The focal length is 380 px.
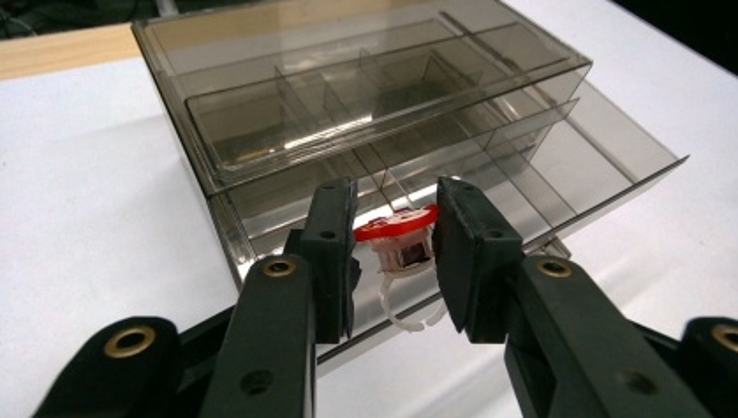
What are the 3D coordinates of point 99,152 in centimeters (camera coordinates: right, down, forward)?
(-19.6, -4.1, 27.6)

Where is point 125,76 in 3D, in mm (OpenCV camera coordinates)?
(-210, -114, 328)

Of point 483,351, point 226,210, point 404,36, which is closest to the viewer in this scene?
point 226,210

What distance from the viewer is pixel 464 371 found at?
0.709ft

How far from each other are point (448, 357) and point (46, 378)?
20.8 cm

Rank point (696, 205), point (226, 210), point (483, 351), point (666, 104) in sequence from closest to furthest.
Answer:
point (226, 210) < point (483, 351) < point (696, 205) < point (666, 104)

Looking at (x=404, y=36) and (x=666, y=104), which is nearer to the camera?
(x=404, y=36)

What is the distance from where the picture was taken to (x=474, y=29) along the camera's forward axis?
266mm

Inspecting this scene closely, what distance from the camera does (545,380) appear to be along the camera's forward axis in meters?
0.06

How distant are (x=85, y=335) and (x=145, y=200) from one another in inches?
3.61

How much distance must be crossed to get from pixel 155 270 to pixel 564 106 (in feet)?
0.88

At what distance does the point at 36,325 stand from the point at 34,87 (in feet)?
0.70

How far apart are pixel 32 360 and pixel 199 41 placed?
0.19m

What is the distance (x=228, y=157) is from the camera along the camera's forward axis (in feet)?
0.52

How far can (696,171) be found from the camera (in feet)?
1.13

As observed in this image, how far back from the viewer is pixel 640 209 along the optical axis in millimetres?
307

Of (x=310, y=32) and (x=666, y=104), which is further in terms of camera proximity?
(x=666, y=104)

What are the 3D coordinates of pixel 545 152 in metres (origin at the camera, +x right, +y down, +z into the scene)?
(0.120, -0.038, 0.260)

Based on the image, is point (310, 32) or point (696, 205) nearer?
point (310, 32)

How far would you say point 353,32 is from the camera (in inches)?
9.82

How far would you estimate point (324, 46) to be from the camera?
24.1 cm

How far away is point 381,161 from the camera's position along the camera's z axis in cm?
19.3

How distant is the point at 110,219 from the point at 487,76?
258 millimetres
